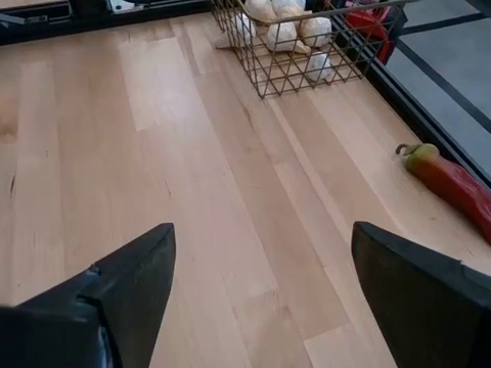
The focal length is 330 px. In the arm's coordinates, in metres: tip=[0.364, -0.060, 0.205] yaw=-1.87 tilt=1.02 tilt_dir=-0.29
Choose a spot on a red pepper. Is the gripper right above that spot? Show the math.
Red pepper: at (442, 175)
Where the gripper would land: (243, 360)
Offset right in the image ≈ 0.213 m
Offset up in the image ≈ 0.171 m
Image right, in the arm's axes = (cos(yaw), sin(yaw)) = (cos(-1.87), sin(-1.87)) = (-0.295, -0.956)
Image up, in the arm's axes = (-sin(yaw), cos(yaw)) = (0.956, -0.295)
Move = offset right · image right + offset up · image up = 0.213 · (-0.295, -0.956) + 0.171 · (0.956, -0.295) = (0.101, -0.254) m
New position = tip + move = (0.364, -0.060) + (0.101, -0.254) = (0.465, -0.314) m
Length of the move = √(0.101² + (-0.254)²) = 0.273 m
Lined up (within 0.02 m)? 0.273 ≥ 0.02, so no
